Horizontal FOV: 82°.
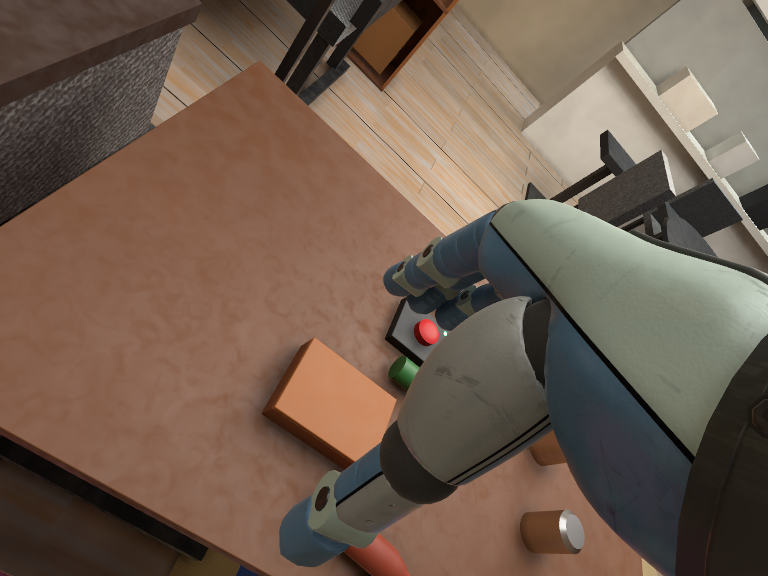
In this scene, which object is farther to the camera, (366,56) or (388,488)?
(366,56)

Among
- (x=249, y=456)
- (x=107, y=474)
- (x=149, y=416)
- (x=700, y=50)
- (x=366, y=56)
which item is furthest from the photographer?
(x=700, y=50)

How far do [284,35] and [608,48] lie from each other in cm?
323.9

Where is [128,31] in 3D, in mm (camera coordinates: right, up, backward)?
(-469, 471, -805)

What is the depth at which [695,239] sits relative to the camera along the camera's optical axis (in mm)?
3083

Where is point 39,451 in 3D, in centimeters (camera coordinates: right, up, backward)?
(-37.7, -17.9, -47.9)

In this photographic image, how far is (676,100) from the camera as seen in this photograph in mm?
3242

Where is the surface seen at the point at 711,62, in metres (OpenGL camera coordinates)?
(2.416, 1.663, -3.232)

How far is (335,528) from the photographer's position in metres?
0.102

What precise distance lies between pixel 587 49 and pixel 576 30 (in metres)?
0.205

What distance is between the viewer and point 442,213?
8.568 ft

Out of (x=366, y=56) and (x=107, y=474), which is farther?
(x=366, y=56)

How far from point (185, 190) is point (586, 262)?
74.4 cm

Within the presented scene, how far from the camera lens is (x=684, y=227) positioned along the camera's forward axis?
3027mm

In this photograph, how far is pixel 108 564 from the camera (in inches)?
42.30

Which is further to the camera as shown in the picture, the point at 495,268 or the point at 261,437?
the point at 261,437

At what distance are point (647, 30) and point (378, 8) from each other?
8.756 feet

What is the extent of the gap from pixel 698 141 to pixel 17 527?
4651 mm

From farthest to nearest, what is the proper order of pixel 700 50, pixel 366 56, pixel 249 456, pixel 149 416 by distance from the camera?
1. pixel 700 50
2. pixel 366 56
3. pixel 249 456
4. pixel 149 416

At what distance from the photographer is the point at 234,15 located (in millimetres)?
2190

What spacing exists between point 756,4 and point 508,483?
3.852 meters

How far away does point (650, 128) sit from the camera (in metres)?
3.550

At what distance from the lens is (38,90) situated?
0.708m
